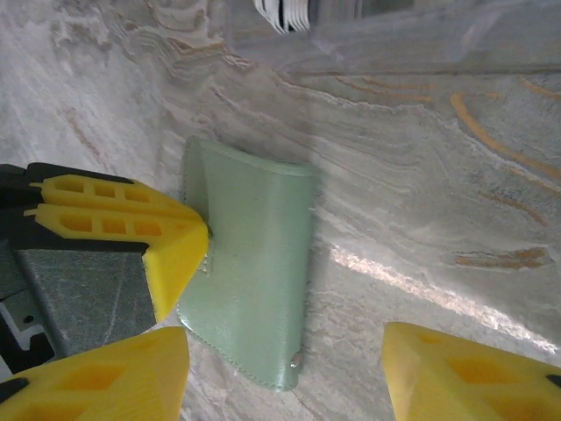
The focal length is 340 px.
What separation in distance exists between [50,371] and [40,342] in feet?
0.23

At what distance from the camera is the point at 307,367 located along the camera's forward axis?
16.2cm

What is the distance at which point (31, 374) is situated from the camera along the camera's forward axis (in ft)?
0.22

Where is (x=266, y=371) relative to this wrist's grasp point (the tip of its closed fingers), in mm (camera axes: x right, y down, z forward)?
(-8, 38, 63)

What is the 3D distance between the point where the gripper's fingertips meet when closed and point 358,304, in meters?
0.05

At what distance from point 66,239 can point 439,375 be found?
107 millimetres

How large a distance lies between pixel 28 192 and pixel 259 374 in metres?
0.12

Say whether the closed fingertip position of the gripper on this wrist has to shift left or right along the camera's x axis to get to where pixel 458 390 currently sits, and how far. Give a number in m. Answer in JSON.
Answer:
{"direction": "right", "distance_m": 0.030}

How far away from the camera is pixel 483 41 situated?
9.2 centimetres

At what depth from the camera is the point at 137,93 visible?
21.1 centimetres

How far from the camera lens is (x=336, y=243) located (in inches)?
5.38

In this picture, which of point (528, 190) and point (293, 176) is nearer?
point (528, 190)

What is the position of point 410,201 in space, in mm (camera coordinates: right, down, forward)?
(43, -3, 114)

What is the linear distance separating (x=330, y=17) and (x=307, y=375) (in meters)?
0.15

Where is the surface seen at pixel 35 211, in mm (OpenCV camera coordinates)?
(-81, 0, 111)

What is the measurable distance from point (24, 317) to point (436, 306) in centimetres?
13.6

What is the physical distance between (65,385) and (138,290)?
5.6 cm

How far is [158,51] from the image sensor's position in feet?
0.62

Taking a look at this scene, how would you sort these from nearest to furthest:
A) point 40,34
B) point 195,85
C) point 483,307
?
1. point 483,307
2. point 195,85
3. point 40,34

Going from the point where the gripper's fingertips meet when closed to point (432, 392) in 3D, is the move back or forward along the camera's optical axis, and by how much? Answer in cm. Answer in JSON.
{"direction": "back", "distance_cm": 2.8}

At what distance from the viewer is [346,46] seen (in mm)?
117

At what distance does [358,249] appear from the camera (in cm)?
13.1

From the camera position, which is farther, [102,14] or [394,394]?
[102,14]

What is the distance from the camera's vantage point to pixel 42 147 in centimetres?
34.9

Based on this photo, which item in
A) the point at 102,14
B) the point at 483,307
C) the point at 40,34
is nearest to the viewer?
the point at 483,307

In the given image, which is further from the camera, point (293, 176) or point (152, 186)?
point (152, 186)

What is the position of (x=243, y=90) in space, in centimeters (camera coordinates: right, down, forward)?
(-1.7, -5.4, 15.3)
